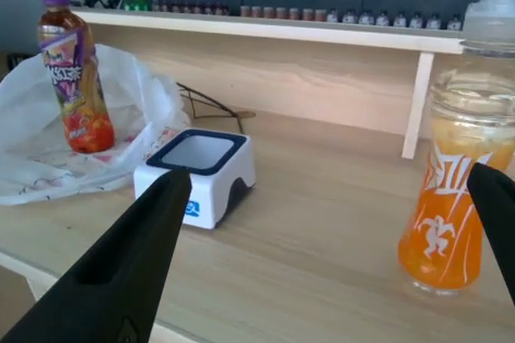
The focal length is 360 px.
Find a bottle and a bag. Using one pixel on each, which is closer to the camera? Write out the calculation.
Bottle: at (480, 98), depth ≈ 22.5 cm
Bag: at (21, 167), depth ≈ 49.0 cm
Compare the depths: 22.5 < 49.0
Closer to the camera: bottle
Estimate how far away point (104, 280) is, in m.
0.080
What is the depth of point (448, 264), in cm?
28.3
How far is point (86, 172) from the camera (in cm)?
49.3
